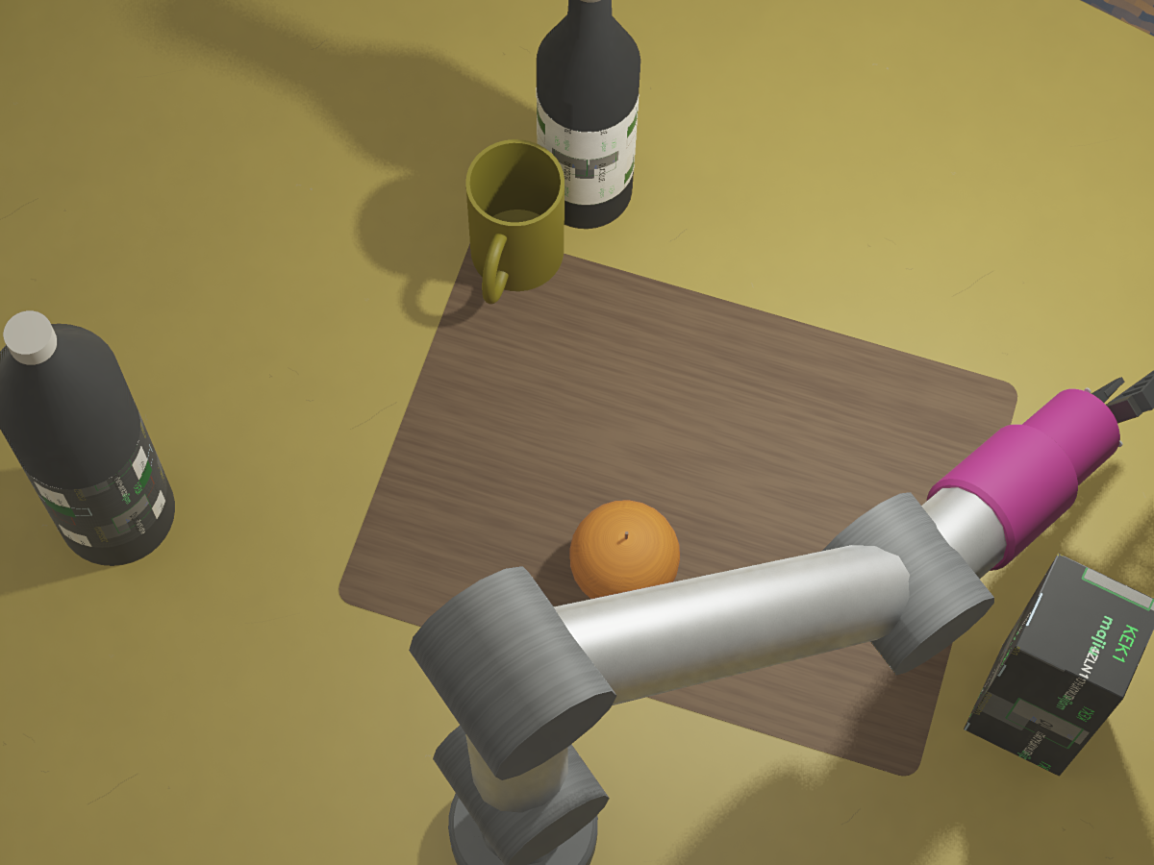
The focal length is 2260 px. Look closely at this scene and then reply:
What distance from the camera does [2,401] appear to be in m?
1.46

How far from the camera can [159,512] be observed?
1.65 metres

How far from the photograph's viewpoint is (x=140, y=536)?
1648 millimetres

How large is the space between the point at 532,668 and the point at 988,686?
479 mm

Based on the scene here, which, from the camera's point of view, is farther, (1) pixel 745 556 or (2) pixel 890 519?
(1) pixel 745 556

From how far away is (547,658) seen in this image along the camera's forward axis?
120.6 cm

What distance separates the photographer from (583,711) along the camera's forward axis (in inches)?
47.96

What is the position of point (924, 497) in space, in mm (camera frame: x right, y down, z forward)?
(262, 49, 1705)

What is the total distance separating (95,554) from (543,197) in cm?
43.8

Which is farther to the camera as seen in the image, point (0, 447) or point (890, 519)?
point (0, 447)

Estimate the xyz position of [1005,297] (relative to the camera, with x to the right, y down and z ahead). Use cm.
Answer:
(33.6, -10.6, 177.2)

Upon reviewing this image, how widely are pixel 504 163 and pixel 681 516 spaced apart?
0.30 metres

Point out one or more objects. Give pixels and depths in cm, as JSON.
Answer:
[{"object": "box", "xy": [1064, 665], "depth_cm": 144.7}]

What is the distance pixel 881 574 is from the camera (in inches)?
54.84

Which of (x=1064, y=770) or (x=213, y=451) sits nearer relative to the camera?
(x=1064, y=770)

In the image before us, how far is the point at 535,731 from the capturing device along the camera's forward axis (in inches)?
46.85

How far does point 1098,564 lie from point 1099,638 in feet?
0.79

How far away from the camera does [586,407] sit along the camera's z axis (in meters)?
1.73
